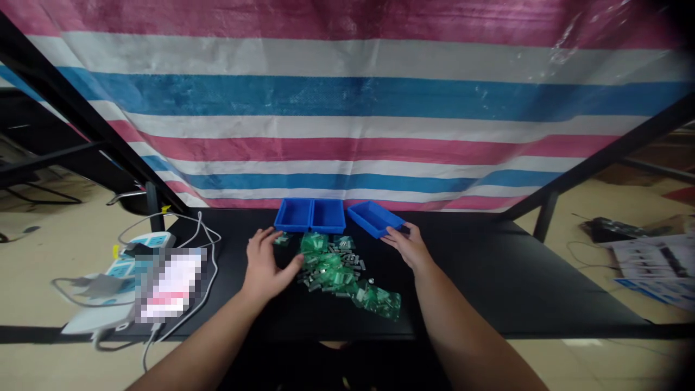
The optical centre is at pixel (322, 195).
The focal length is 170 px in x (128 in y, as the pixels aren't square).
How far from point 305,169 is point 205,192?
0.338 meters

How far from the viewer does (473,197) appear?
612 millimetres

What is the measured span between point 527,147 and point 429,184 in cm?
23.0

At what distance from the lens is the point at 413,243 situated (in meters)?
0.392

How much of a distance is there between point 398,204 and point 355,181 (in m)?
0.237

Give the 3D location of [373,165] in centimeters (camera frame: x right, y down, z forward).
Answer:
(13.5, -10.4, 44.7)

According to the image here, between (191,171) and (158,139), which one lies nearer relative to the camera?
(158,139)

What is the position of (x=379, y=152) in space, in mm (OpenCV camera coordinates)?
(143, -139, 420)

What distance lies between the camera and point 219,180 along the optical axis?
0.474 metres

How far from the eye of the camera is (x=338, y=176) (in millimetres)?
476

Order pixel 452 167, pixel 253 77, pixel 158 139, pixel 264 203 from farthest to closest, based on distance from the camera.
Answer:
pixel 264 203 → pixel 452 167 → pixel 158 139 → pixel 253 77

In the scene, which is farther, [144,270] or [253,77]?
[144,270]

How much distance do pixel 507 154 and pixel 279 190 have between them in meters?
0.608

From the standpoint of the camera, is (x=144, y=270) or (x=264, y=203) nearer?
(x=144, y=270)

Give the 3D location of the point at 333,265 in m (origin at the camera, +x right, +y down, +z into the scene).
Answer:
(0.026, 0.203, 0.371)

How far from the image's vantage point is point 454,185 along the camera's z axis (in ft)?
1.648

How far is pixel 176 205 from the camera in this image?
0.537 m

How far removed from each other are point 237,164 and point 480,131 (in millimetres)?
565

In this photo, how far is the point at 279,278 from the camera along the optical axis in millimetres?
301

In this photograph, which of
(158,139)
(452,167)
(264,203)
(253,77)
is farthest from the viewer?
(264,203)

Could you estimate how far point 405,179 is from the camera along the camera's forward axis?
18.43 inches

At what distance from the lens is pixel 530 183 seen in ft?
1.862

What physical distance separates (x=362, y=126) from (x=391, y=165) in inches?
6.19
